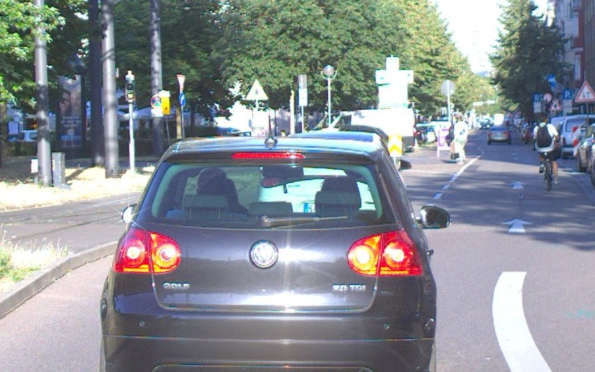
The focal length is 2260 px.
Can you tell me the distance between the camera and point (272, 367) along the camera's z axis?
412 inches

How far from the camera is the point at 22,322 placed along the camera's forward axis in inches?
664

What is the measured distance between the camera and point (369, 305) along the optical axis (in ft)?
34.8

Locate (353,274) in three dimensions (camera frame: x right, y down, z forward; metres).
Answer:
(0.26, 0.42, 10.70)

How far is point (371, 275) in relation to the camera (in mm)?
10919

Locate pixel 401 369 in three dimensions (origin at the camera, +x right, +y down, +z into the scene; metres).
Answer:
(0.49, 0.86, 10.67)

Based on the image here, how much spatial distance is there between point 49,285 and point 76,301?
3.26 feet

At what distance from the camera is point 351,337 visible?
10.5 metres

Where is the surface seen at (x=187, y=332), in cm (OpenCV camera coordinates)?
(-52, 68, 1066)

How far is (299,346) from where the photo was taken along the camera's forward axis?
10631 millimetres

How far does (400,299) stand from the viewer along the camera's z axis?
423 inches

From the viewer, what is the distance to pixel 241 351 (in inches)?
426

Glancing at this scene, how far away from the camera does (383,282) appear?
424 inches
